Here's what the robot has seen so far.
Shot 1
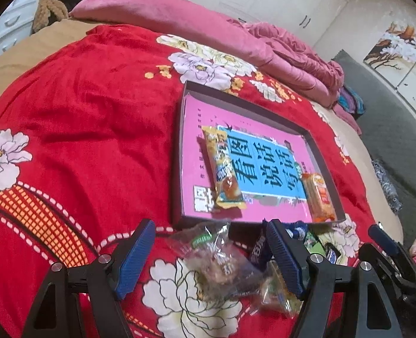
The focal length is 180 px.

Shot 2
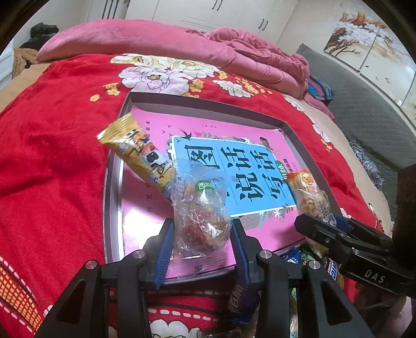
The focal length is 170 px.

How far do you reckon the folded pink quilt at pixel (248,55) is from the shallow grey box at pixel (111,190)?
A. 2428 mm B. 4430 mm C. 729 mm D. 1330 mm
C
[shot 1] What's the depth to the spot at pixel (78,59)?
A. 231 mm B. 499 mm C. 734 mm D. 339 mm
A
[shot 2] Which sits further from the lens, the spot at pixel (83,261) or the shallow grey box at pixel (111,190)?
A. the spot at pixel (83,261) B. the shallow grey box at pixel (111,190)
B
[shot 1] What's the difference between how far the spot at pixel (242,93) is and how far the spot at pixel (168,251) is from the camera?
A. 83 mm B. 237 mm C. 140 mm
B
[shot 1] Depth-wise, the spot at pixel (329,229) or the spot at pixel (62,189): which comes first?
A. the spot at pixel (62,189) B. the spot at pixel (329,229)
A
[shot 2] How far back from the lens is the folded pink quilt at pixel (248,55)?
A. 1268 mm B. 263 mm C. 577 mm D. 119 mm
C
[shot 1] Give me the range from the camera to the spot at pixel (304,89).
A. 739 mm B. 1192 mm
A
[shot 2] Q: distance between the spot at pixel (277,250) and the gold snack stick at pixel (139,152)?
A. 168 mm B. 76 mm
A
